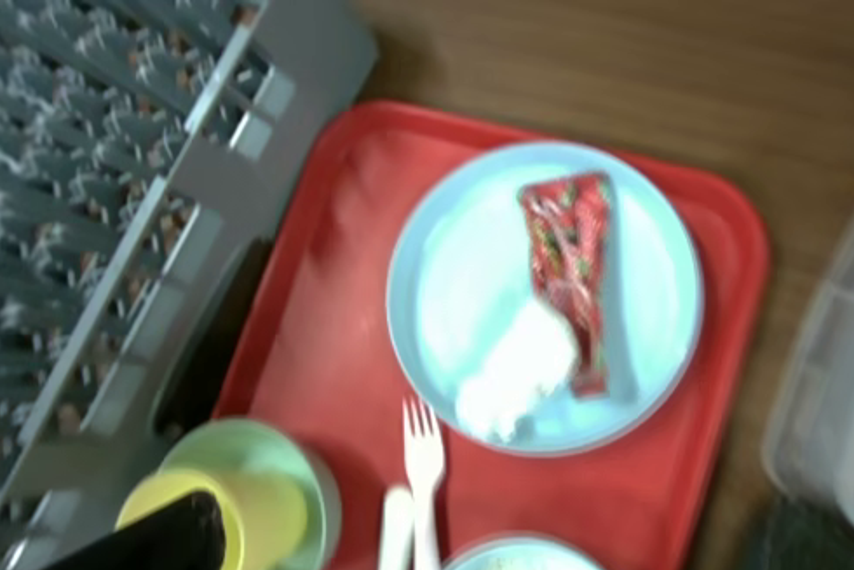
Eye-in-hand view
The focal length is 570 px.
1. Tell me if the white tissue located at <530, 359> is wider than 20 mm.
yes
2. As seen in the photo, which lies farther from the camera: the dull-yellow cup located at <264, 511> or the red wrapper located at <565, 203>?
the red wrapper
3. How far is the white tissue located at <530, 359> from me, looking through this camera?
323 mm
